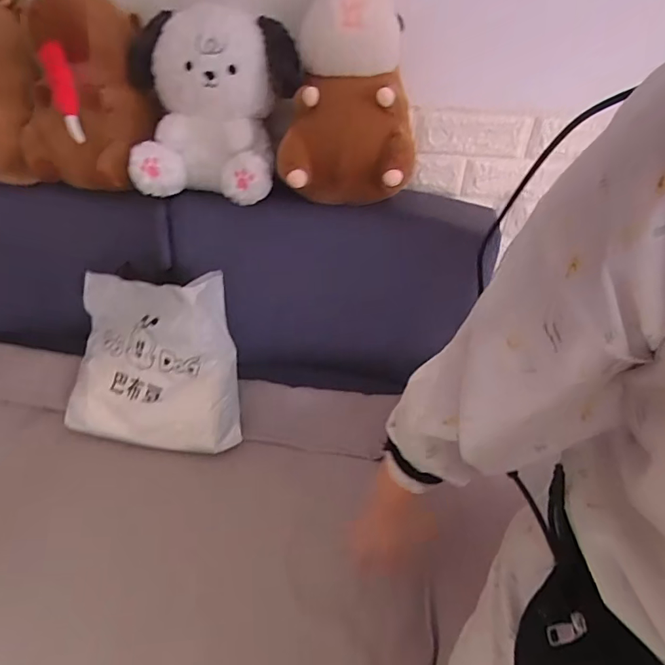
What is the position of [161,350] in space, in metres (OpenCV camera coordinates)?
(-0.280, 0.029, 0.745)

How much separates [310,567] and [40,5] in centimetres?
88.2

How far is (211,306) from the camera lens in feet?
2.381

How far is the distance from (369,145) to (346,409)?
444 mm

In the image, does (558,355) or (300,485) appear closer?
(558,355)

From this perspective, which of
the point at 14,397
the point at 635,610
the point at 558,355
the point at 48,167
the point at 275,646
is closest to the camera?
the point at 558,355

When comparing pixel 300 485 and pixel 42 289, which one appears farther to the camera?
pixel 42 289

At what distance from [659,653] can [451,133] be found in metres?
0.742

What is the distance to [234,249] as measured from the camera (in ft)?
2.745

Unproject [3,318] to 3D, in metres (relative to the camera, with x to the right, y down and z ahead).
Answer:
(-0.713, -0.030, 0.969)

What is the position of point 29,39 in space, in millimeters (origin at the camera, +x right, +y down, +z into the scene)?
(-435, -419, 645)

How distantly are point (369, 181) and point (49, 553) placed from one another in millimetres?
701

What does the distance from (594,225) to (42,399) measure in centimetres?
96.8

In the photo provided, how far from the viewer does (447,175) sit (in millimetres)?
848

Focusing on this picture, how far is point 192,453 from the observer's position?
79.3 centimetres

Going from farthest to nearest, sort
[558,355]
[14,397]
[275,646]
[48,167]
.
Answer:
[14,397] → [48,167] → [275,646] → [558,355]

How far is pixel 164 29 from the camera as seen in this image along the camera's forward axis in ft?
2.214

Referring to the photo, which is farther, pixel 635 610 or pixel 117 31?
pixel 117 31

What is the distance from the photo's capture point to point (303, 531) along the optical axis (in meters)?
0.714

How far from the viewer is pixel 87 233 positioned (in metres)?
0.863

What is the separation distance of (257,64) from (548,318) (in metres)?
0.628

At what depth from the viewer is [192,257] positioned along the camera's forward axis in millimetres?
824

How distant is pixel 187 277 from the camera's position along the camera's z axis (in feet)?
2.737
